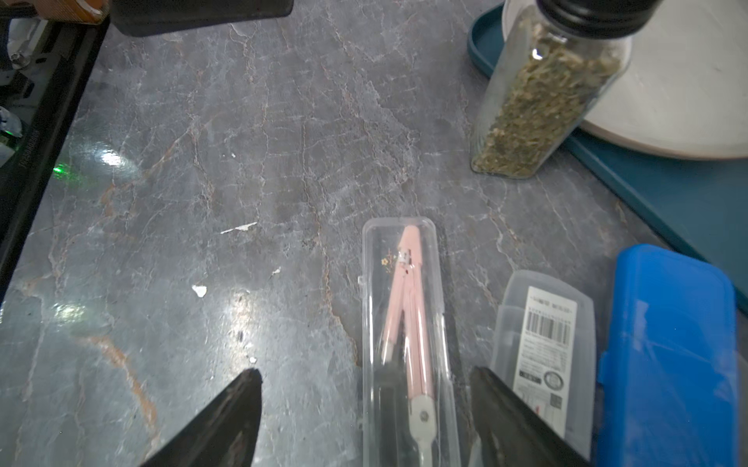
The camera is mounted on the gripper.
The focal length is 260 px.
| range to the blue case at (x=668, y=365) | 12.8 cm. |
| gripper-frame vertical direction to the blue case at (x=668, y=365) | Down. |
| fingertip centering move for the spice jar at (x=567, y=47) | Right 8.0 cm, up 10.3 cm. |
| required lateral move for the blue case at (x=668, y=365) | Right. |
